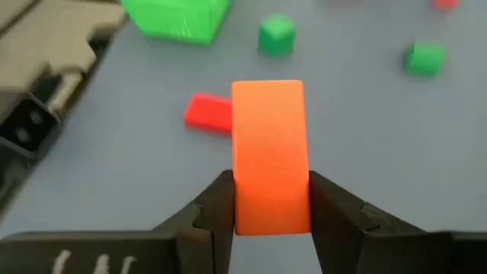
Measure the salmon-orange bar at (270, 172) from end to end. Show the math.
Physical span ≈ 5.6 cm
Endpoints: (268, 81), (272, 234)
Span in the image = √((272 − 268)² + (234 − 81)²) = 153 px
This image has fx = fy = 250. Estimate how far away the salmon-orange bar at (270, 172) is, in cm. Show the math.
Distance from the camera = focal length × physical span ÷ span in the image = 250 × 5.6 ÷ 153 = 9.2 cm
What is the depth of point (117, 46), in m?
0.293
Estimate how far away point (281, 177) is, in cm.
8.9
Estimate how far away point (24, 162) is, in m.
0.213
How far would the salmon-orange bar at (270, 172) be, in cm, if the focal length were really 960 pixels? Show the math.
Distance from the camera = focal length × physical span ÷ span in the image = 960 × 5.6 ÷ 153 = 35.1 cm
